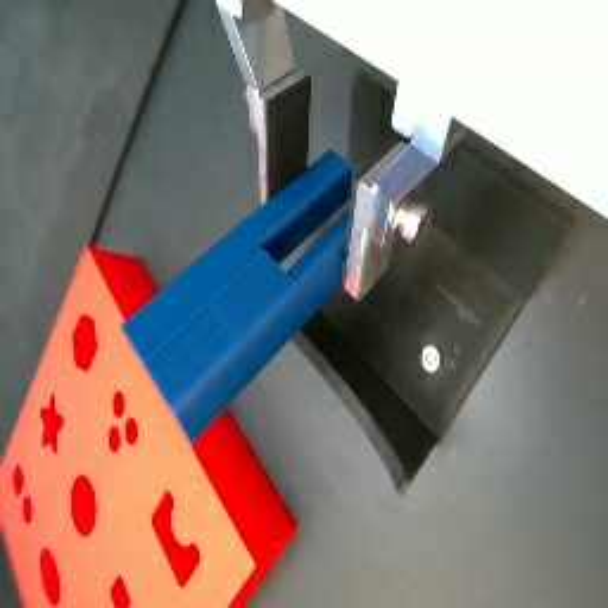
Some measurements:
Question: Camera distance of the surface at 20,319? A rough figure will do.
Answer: Approximately 38 centimetres.

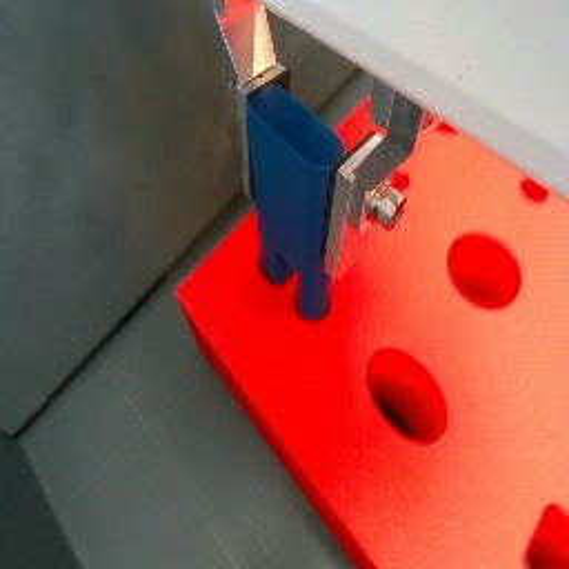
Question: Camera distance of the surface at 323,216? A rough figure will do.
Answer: Approximately 12 centimetres.

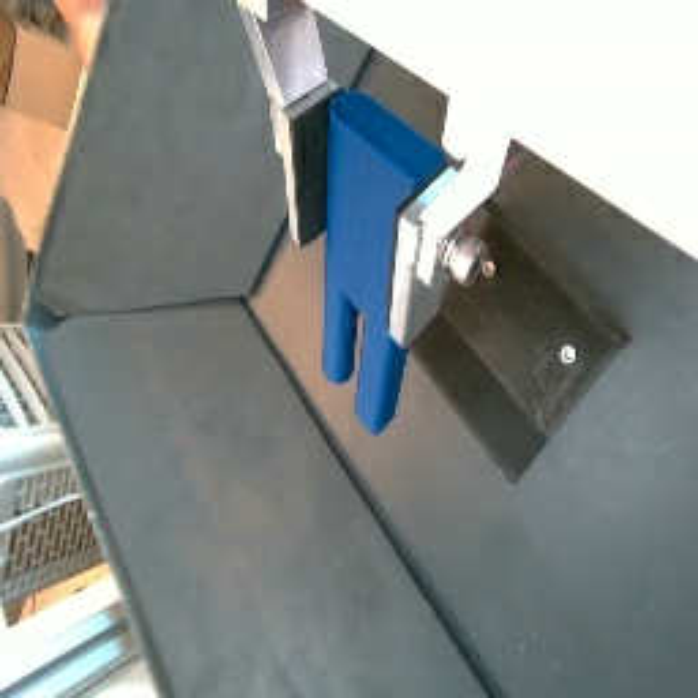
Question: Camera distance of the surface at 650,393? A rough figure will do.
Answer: Approximately 29 centimetres.

